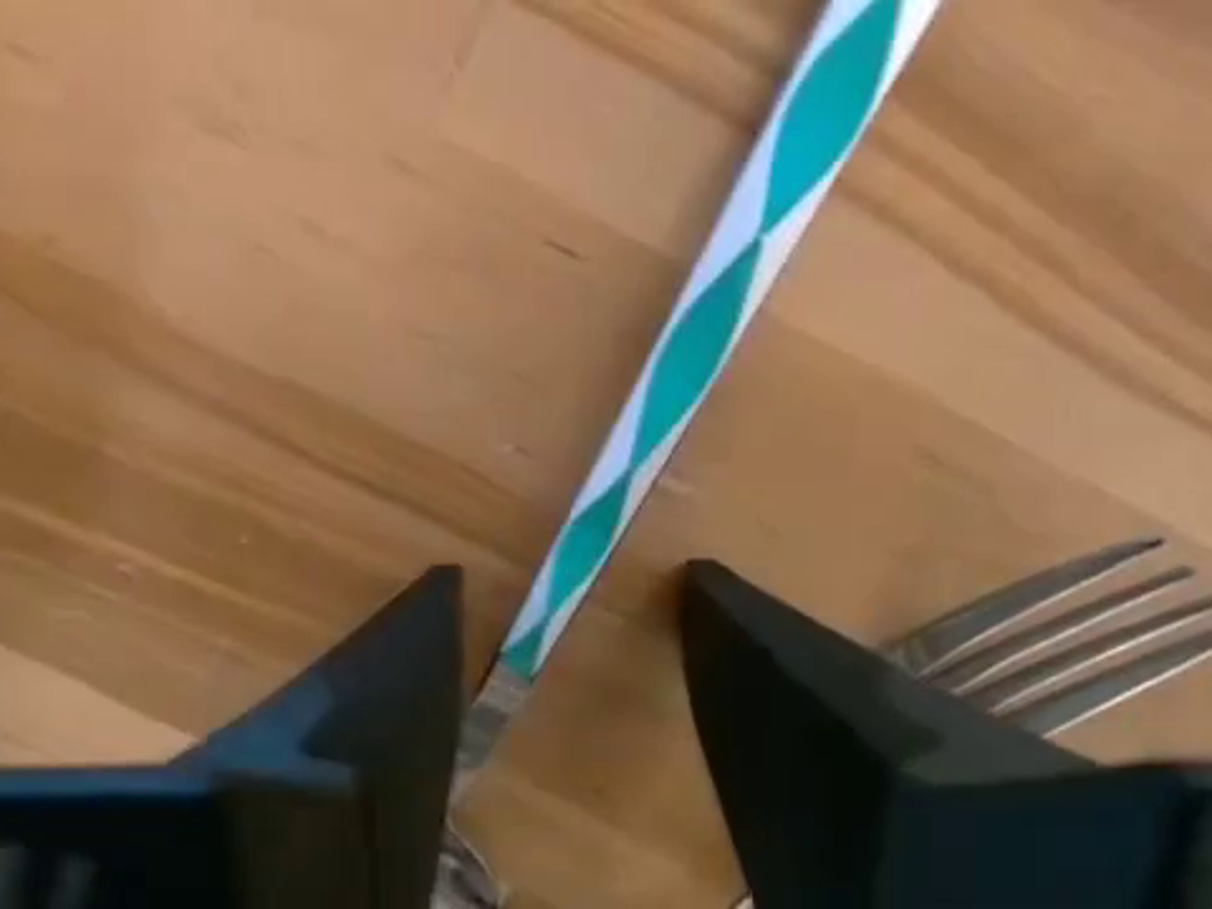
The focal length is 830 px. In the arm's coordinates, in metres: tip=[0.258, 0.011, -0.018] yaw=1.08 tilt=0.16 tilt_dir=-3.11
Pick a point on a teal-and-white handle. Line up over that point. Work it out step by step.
Teal-and-white handle: pixel (718, 291)
Where the gripper would land: (583, 597)
Error right in the picture ≈ 0.014 m
Error up in the picture ≈ 0.039 m
Picture right, in the arm's axes = (cos(yaw), sin(yaw)) = (cos(1.08), sin(1.08)) = (0.471, 0.882)
Picture up, in the arm's axes = (-sin(yaw), cos(yaw)) = (-0.882, 0.471)
Move = error right × picture right + error up × picture up = 0.014 × (0.471, 0.882) + 0.039 × (-0.882, 0.471) = (-0.028, 0.031) m
New position = tip + move = (0.258, 0.011) + (-0.028, 0.031) = (0.230, 0.042) m
Distance to move = √((-0.028)² + 0.031²) = 0.042 m
Lined up to begin with (within 0.02 m)? 0.042 ≥ 0.02, so no
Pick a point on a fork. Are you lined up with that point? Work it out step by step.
Fork: pixel (963, 652)
Where the gripper would land: (583, 597)
Error right in the picture ≈ 0.050 m
Error up in the picture ≈ -0.007 m
Picture right, in the arm's axes = (cos(yaw), sin(yaw)) = (cos(1.08), sin(1.08)) = (0.471, 0.882)
Picture up, in the arm's axes = (-sin(yaw), cos(yaw)) = (-0.882, 0.471)
Move = error right × picture right + error up × picture up = 0.050 × (0.471, 0.882) + (-0.007) × (-0.882, 0.471) = (0.030, 0.041) m
New position = tip + move = (0.258, 0.011) + (0.030, 0.041) = (0.288, 0.052) m
Distance to move = √(0.030² + 0.041²) = 0.051 m
Lined up (within 0.02 m)? 0.051 ≥ 0.02, so no
